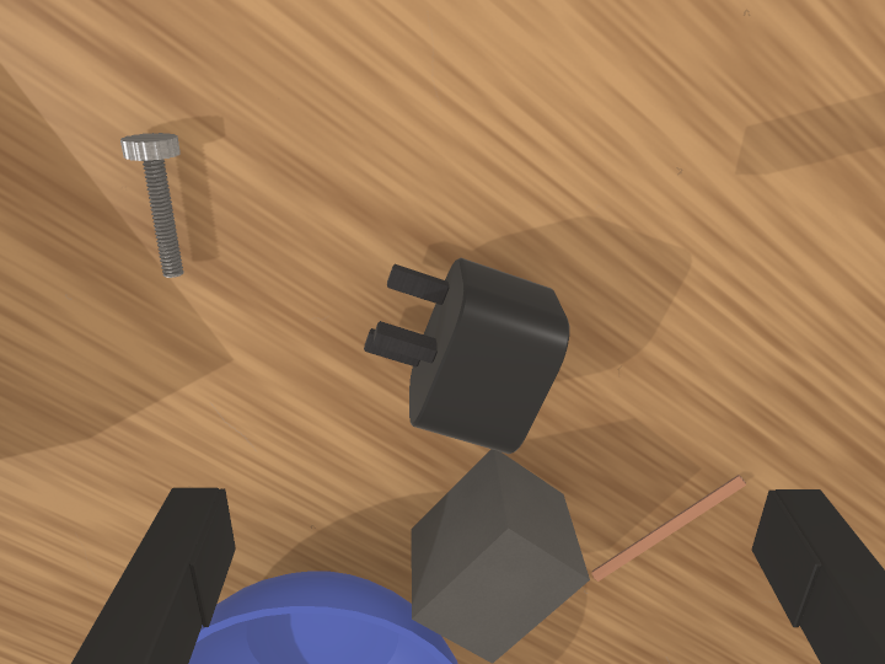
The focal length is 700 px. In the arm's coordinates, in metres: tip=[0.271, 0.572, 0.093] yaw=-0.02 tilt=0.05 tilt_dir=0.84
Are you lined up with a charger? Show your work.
Charger: pixel (477, 352)
Where the gripper would land: (464, 324)
Offset right in the picture: about 0.003 m
Offset up in the picture: about -0.008 m
Picture right, in the arm's axes = (cos(yaw), sin(yaw)) = (cos(-0.02), sin(-0.02)) = (1.000, -0.020)
Picture up, in the arm's axes = (-sin(yaw), cos(yaw)) = (0.020, 1.000)
Move = offset right * picture right + offset up * picture up = 0.003 * (1.000, -0.020) + (-0.008) * (0.020, 1.000) = (0.003, -0.008) m
Goal = tip + move = (0.271, 0.572) + (0.003, -0.008) = (0.274, 0.564) m
Distance to move = sqrt(0.003^2 + (-0.008)^2) = 0.009 m
Lined up (within 0.02 m)? 0.009 < 0.02, so yes
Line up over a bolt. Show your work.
Bolt: pixel (159, 192)
Where the gripper would land: (464, 324)
Offset right in the picture: about -0.083 m
Offset up in the picture: about 0.026 m
Picture right, in the arm's axes = (cos(yaw), sin(yaw)) = (cos(-0.02), sin(-0.02)) = (1.000, -0.020)
Picture up, in the arm's axes = (-sin(yaw), cos(yaw)) = (0.020, 1.000)
Move = offset right * picture right + offset up * picture up = -0.083 * (1.000, -0.020) + 0.026 * (0.020, 1.000) = (-0.082, 0.028) m
Goal = tip + move = (0.271, 0.572) + (-0.082, 0.028) = (0.189, 0.600) m
Distance to move = sqrt((-0.082)^2 + 0.028^2) = 0.087 m
Lined up to begin with (within 0.02 m)? 0.087 >= 0.02, so no
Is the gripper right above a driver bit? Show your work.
Driver bit: pixel (669, 528)
Where the gripper would land: (464, 324)
Offset right in the picture: about 0.081 m
Offset up in the picture: about -0.101 m
Picture right, in the arm's axes = (cos(yaw), sin(yaw)) = (cos(-0.02), sin(-0.02)) = (1.000, -0.020)
Picture up, in the arm's axes = (-sin(yaw), cos(yaw)) = (0.020, 1.000)
Move = offset right * picture right + offset up * picture up = 0.081 * (1.000, -0.020) + (-0.101) * (0.020, 1.000) = (0.079, -0.103) m
Goal = tip + move = (0.271, 0.572) + (0.079, -0.103) = (0.350, 0.469) m
Distance to move = sqrt(0.079^2 + (-0.103)^2) = 0.130 m
Lined up (within 0.02 m)? 0.130 >= 0.02, so no
